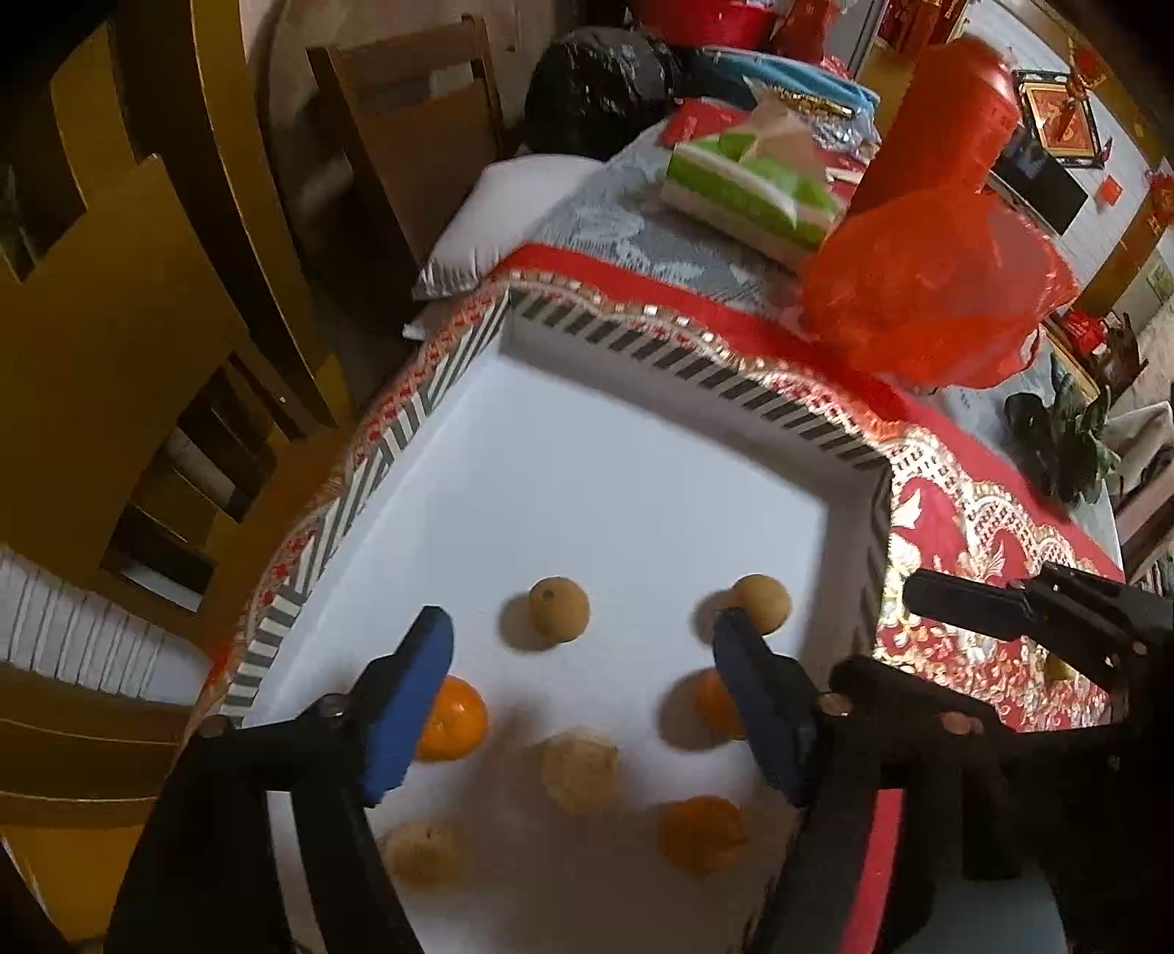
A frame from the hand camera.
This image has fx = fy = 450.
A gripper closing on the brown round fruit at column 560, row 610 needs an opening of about 2.3 cm.
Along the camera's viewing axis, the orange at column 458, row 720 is 13.6 cm out.
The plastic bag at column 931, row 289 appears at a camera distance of 21.1 cm.
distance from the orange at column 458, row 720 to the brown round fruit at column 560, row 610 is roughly 5.5 cm
